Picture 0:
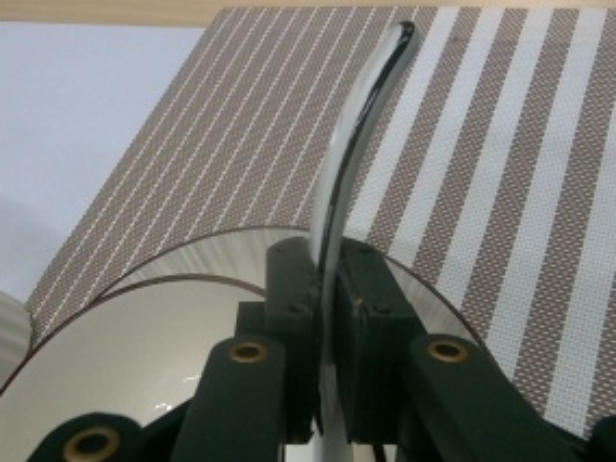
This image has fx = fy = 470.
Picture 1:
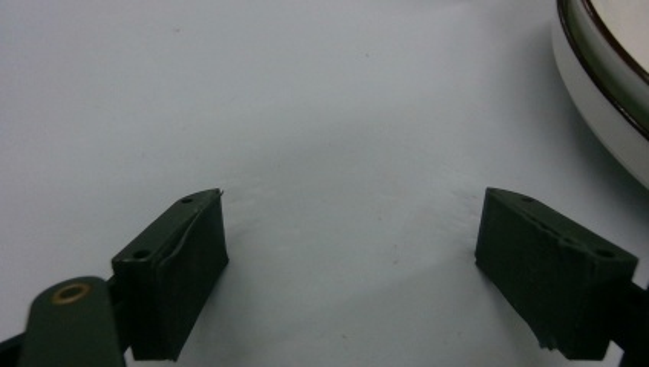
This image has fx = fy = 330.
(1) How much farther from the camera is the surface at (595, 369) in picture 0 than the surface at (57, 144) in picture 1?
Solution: 1.1in
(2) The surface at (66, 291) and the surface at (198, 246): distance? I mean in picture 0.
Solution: 3.9in
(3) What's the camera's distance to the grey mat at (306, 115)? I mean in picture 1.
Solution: 5.3in
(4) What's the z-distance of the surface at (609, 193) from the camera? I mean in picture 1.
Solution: 4.6in
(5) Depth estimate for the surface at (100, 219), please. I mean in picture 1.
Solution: 4.6in
